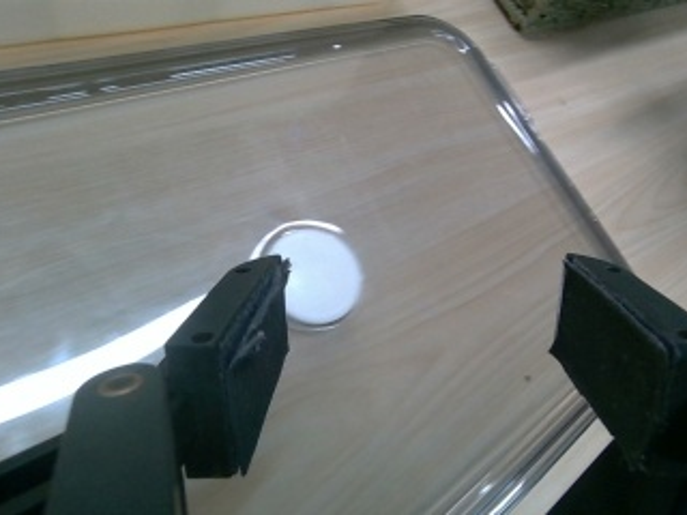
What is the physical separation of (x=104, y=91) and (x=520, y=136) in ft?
0.62

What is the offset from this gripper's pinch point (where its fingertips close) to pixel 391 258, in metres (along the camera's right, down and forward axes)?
(0.001, -0.007, 0.072)

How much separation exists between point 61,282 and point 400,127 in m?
0.14

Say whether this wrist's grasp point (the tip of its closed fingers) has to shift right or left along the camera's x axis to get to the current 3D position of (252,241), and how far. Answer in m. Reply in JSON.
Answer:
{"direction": "left", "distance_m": 0.050}

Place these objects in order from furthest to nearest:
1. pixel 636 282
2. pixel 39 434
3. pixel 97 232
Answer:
pixel 97 232 → pixel 39 434 → pixel 636 282

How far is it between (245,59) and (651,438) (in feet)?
0.63

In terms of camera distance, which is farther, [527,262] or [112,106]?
[527,262]

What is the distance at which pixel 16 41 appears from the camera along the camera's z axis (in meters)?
0.16

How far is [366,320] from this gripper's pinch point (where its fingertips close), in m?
0.06

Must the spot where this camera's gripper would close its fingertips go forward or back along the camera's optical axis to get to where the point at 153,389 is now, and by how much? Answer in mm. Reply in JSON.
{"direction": "back", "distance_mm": 53}

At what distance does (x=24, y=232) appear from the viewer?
14.5cm

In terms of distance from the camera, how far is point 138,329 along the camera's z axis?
0.477 ft

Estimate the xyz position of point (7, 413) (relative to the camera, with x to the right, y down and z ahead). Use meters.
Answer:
(-0.088, 0.041, 0.128)

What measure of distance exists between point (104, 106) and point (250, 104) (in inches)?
2.02

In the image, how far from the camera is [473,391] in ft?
0.57

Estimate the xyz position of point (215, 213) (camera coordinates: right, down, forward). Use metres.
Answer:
(-0.044, -0.015, 0.167)

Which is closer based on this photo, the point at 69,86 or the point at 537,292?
the point at 69,86

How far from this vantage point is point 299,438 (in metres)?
0.15

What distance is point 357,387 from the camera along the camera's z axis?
0.16 m

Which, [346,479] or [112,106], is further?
[112,106]

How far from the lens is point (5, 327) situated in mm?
135

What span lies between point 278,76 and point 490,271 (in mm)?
123

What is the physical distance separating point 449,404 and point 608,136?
202 mm

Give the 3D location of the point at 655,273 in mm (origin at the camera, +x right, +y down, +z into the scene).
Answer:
(169, 9, 238)

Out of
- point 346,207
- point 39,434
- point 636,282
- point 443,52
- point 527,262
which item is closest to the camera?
point 636,282

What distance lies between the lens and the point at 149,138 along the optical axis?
16.9 centimetres

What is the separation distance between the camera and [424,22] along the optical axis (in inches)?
9.56
